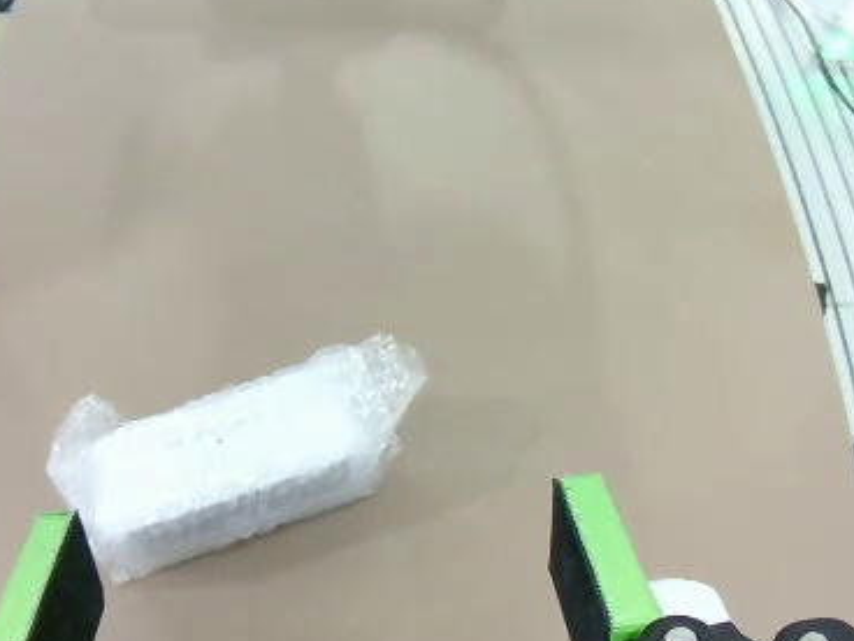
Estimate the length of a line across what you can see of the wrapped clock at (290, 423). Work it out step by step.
Actual span: about 17.8 cm
Endpoints: (68, 503), (426, 375)
Span in pixels = sqrt((426 - 68)^2 + (503 - 375)^2) = 380 px
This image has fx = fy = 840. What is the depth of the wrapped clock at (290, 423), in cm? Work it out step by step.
Depth = focal length * actual span / span in pixels = 840 * 17.8 / 380 = 39.3 cm
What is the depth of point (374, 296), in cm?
51.0
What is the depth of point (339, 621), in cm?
41.4
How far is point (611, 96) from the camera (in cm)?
58.7
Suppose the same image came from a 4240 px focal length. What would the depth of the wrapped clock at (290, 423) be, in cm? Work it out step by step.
Depth = focal length * actual span / span in pixels = 4240 * 17.8 / 380 = 198.6 cm
